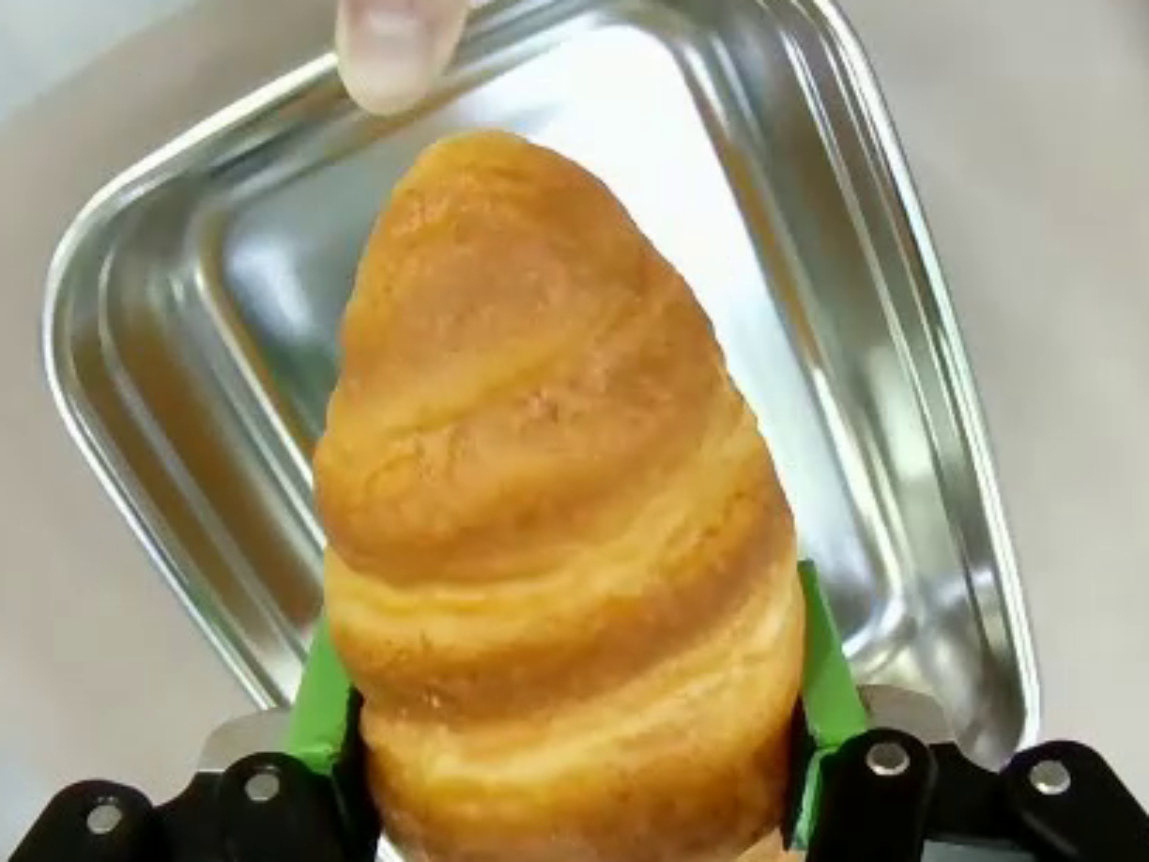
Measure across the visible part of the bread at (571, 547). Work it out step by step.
Actual span ≈ 5.3 cm
Edges: (328, 569), (788, 529)
Apparent span = √((788 − 328)² + (569 − 529)²) = 462 px
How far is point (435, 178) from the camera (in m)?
0.111
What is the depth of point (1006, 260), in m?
0.202
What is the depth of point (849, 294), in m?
0.200
